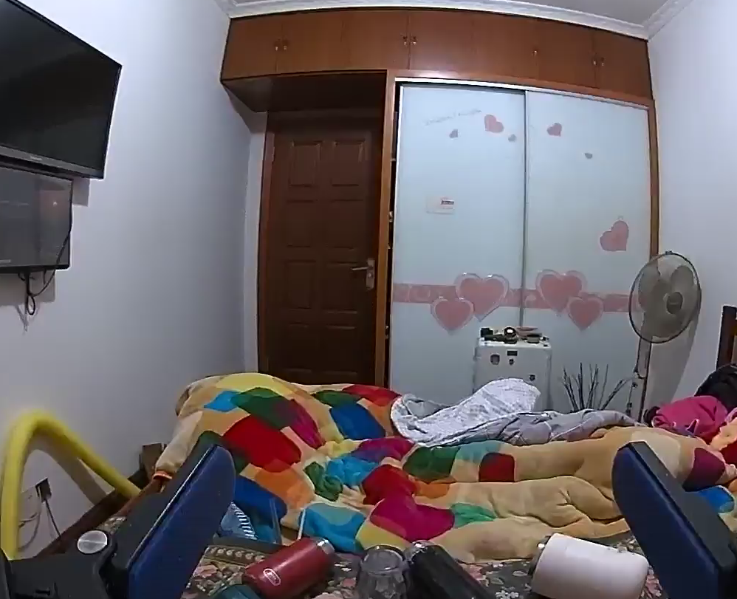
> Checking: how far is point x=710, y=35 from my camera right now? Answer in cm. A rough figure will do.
approx. 140 cm
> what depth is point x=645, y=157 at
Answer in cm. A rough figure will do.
approx. 213 cm
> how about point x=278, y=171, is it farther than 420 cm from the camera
no
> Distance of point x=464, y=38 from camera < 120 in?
yes
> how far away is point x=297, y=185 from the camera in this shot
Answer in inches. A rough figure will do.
approx. 118 in
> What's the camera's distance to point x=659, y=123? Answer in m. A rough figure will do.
approx. 2.06 m
